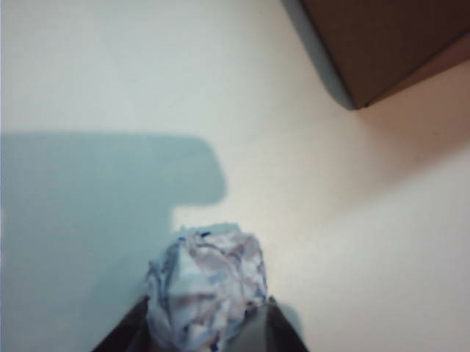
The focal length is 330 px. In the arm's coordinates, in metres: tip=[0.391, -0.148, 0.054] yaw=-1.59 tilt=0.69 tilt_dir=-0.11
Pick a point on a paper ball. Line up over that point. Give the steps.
Paper ball: at (207, 281)
Where the gripper would land: (208, 310)
Offset right in the picture ~ -0.001 m
Offset up in the picture ~ 0.008 m
Picture right, in the arm's axes = (cos(yaw), sin(yaw)) = (cos(-1.59), sin(-1.59)) = (-0.019, -1.000)
Picture up, in the arm's axes = (-sin(yaw), cos(yaw)) = (1.000, -0.019)
Move = offset right * picture right + offset up * picture up = -0.001 * (-0.019, -1.000) + 0.008 * (1.000, -0.019) = (0.008, 0.001) m
Goal = tip + move = (0.391, -0.148) + (0.008, 0.001) = (0.399, -0.147) m
Distance to move = sqrt(0.008**2 + 0.001**2) = 0.008 m
Already lined up (within 0.02 m)? 0.008 < 0.02, so yes
